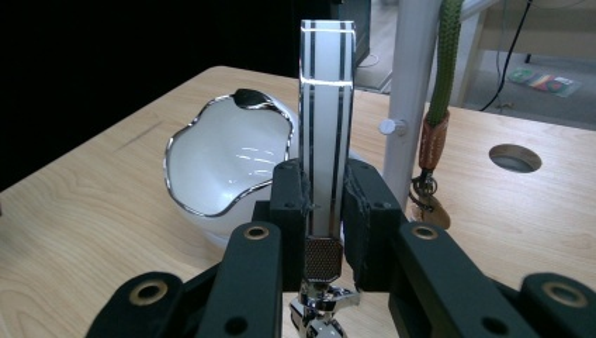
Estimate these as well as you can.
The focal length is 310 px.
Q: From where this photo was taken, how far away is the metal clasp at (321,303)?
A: 101 millimetres.
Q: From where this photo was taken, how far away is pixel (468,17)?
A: 137 millimetres.
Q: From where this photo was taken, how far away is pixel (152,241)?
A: 309 millimetres.
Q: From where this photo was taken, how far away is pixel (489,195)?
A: 302 millimetres.
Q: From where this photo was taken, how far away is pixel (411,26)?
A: 143 millimetres.
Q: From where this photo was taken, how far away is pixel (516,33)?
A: 1118 millimetres.
